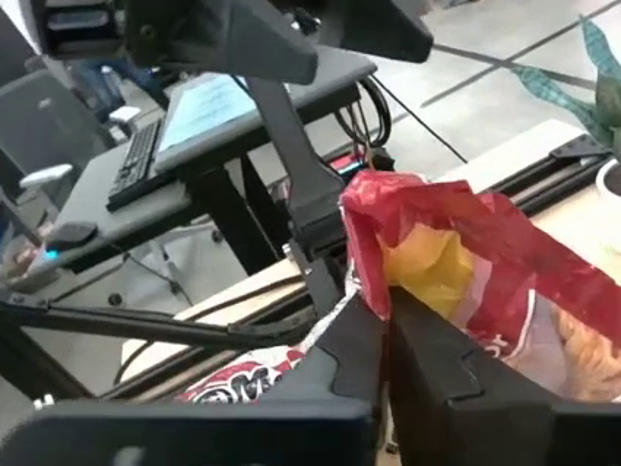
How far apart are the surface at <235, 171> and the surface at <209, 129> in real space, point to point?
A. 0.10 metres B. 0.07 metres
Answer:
A
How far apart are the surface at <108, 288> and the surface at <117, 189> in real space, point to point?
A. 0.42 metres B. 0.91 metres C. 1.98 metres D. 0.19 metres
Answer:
C
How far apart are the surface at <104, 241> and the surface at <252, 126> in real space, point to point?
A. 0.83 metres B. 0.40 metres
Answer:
B
